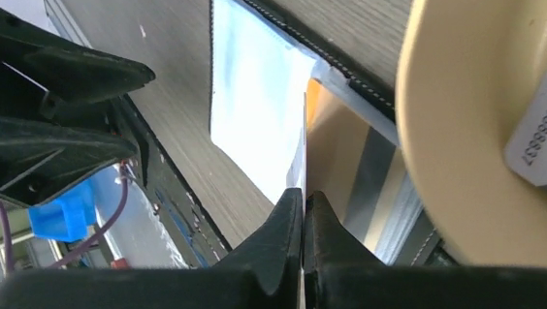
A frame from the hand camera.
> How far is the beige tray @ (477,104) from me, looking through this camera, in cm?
9.4 cm.
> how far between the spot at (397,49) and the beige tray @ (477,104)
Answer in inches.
1.8 in.
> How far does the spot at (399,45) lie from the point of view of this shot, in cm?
13.3 cm.
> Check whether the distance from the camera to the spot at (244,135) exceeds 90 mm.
Yes.
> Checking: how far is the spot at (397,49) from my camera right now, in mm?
134 mm.
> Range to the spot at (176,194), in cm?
40.4 cm.
